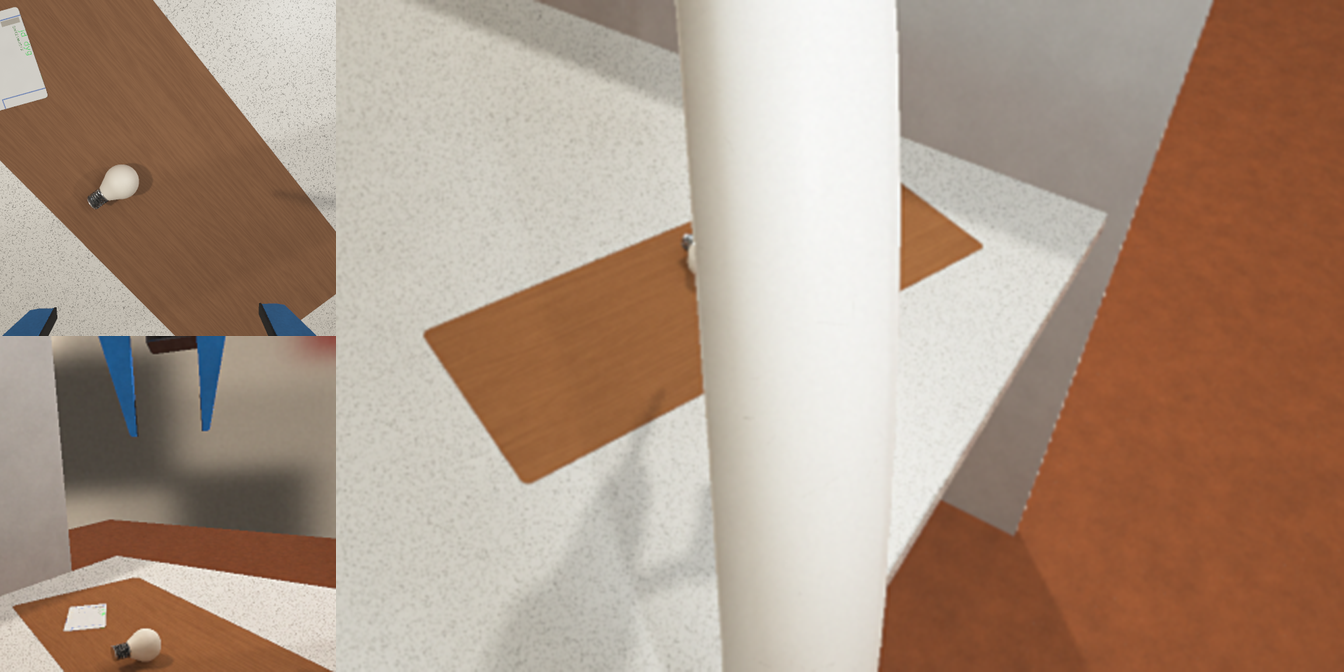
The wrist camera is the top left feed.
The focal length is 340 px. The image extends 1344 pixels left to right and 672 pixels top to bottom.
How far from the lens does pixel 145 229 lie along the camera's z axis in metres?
0.367

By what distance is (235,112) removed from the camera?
1.124ft

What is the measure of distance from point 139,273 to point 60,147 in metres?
0.164

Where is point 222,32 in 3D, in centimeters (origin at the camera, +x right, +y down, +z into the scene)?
(5.4, -13.2, 32.7)

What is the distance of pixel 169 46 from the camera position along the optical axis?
328mm

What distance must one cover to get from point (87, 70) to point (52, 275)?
22.5 centimetres

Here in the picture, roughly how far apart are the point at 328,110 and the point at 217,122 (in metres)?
0.116

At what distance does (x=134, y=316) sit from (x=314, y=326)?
0.704 feet

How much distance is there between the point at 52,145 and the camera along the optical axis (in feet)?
1.132

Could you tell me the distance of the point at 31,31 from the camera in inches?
12.68

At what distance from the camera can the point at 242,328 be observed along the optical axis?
0.396 metres

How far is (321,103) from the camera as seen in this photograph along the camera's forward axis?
34.3cm

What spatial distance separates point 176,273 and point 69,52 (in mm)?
259

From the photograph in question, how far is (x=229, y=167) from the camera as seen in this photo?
355mm

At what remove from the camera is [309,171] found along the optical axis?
1.175 ft

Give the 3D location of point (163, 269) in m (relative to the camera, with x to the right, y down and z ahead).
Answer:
(-0.005, 0.114, 0.377)

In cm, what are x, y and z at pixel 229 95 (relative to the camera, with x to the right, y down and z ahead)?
(6.2, -7.3, 33.9)
